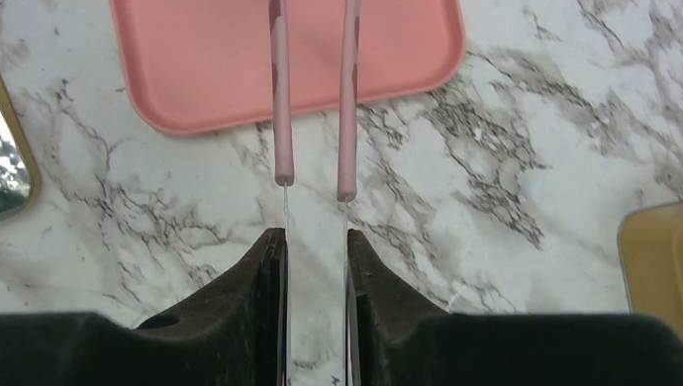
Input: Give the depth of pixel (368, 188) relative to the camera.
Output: 29cm.
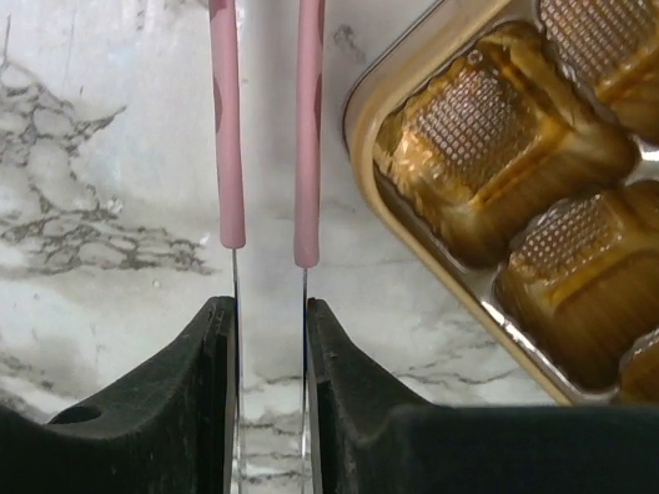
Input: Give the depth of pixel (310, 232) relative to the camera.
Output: 14cm.
